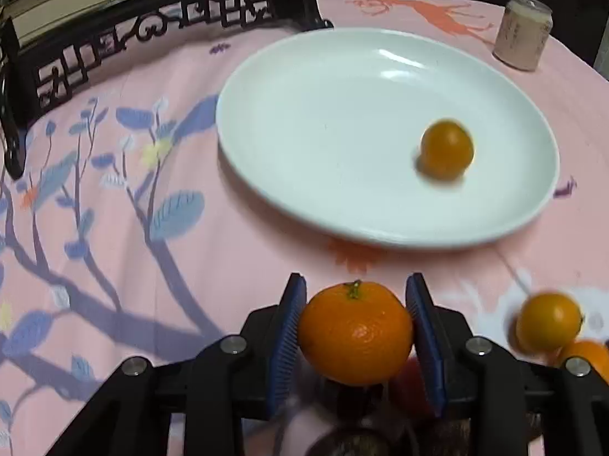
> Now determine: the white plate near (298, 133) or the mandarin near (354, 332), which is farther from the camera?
white plate
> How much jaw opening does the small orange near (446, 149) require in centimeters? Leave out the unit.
3.7
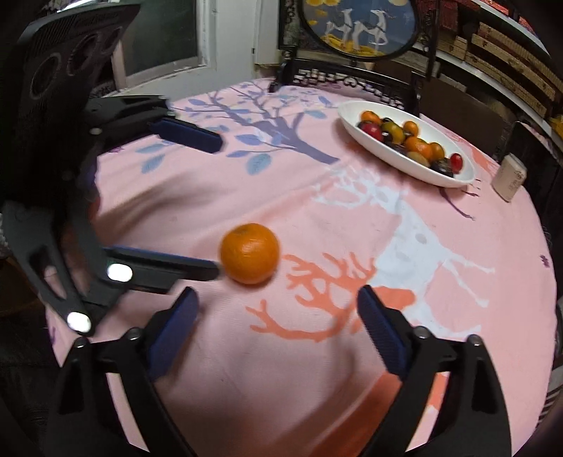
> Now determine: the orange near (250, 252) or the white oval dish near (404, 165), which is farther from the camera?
white oval dish
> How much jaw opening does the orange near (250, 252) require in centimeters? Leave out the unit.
4.0
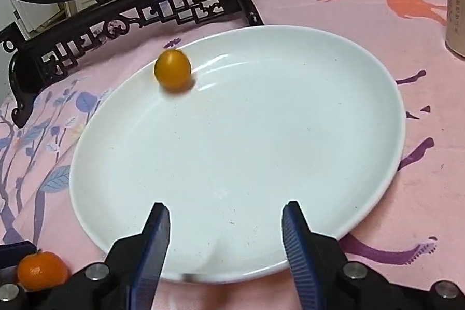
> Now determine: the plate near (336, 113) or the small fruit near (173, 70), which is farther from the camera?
small fruit
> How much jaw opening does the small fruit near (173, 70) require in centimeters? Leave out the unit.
3.8
